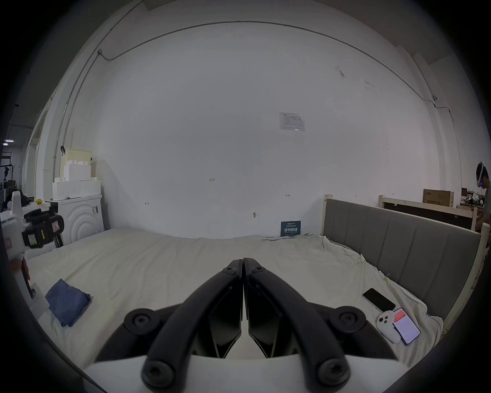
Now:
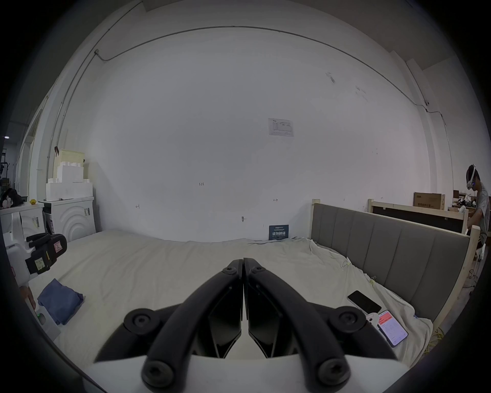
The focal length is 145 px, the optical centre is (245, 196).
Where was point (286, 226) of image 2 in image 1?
[298, 222]
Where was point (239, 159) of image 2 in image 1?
[250, 154]
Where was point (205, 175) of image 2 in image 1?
[215, 171]
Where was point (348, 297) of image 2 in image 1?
[363, 295]
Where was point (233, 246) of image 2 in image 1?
[244, 242]
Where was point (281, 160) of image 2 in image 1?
[293, 155]
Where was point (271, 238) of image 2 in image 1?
[283, 234]
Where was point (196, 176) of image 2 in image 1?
[206, 171]
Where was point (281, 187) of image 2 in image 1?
[293, 182]
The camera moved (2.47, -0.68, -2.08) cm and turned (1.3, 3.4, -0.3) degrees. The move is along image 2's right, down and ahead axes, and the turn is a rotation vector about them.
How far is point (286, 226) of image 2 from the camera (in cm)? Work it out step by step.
Same point in image 1: (298, 222)
Lens distortion: small
Corrected for the turn = (298, 222) rotated by (-1.3, -3.4, 0.3) degrees = (289, 225)
Shift in x = 289 - 286 = 3 px, too small to triangulate
Estimated depth ~ 122.6 cm
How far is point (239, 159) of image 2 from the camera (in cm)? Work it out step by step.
Same point in image 1: (250, 154)
Lens distortion: small
Corrected for the turn = (250, 154) rotated by (-1.3, -3.4, 0.3) degrees = (242, 158)
Shift in x = 242 - 239 = 3 px, too small to triangulate
Estimated depth ~ 116.3 cm
